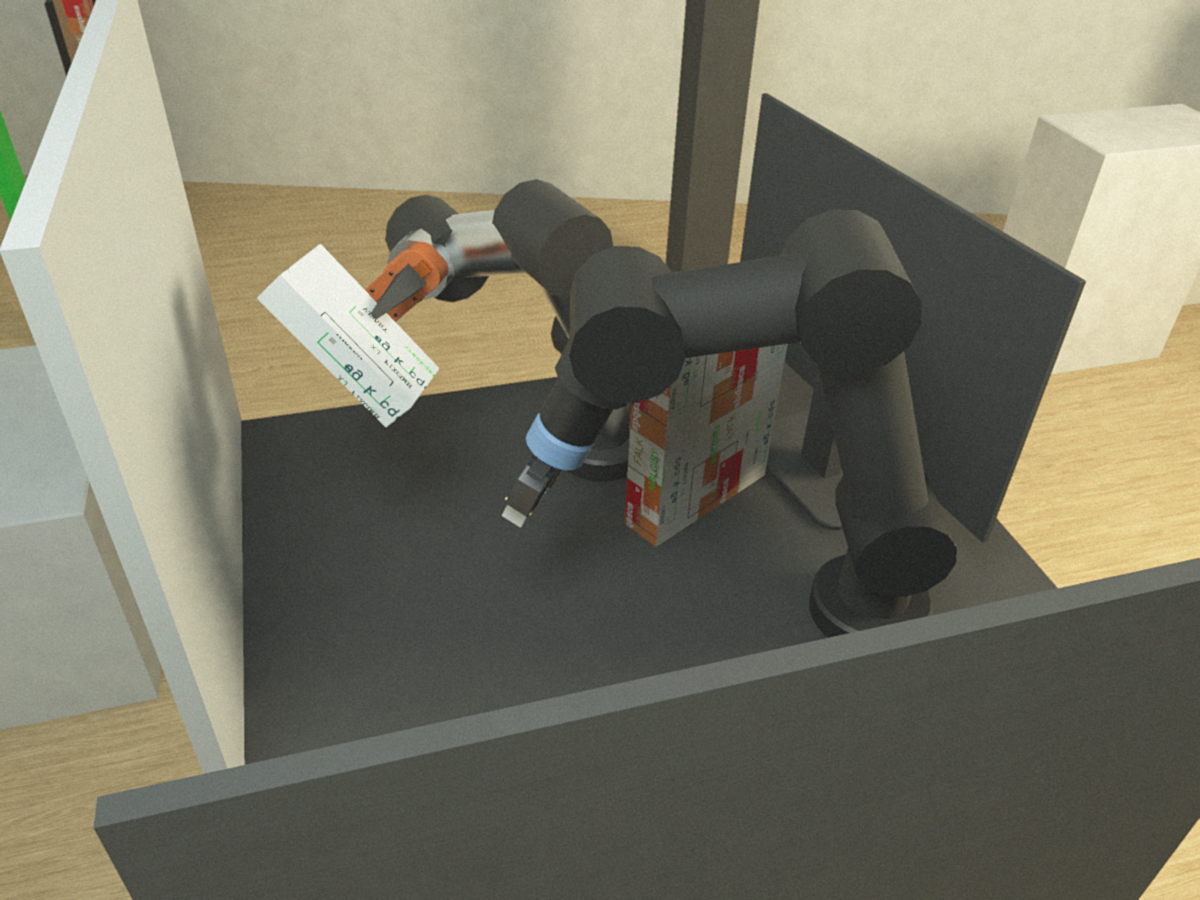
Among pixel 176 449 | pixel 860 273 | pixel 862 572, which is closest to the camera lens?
pixel 860 273

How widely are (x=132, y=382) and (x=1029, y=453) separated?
2.243m

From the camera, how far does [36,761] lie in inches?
67.26

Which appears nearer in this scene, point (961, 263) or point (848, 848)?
point (848, 848)

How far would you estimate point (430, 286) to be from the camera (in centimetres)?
107.5

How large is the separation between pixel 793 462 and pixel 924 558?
1.139 ft

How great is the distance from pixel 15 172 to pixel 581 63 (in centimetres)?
172.2

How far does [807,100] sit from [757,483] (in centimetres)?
241.2

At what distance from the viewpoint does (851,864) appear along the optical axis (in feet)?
2.802

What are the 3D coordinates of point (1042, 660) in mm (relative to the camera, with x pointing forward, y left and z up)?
(729, -327, -156)

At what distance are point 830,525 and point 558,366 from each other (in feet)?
1.579

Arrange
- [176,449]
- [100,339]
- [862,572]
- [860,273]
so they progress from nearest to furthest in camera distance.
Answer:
1. [100,339]
2. [860,273]
3. [176,449]
4. [862,572]

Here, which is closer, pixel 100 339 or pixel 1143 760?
pixel 100 339

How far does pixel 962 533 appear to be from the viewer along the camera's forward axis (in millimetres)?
1235

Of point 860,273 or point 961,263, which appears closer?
point 860,273

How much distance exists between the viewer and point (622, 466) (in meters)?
1.281

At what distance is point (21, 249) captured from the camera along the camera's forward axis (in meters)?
0.546

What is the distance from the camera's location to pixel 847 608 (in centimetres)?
108.4

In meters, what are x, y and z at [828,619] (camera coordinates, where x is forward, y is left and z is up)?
(1.078, -0.250, -0.185)

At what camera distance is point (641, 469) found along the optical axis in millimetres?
1155

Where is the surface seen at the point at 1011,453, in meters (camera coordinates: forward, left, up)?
(1.015, -0.424, -0.004)

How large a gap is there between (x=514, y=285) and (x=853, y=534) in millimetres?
2186

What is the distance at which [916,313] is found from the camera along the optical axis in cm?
81.3
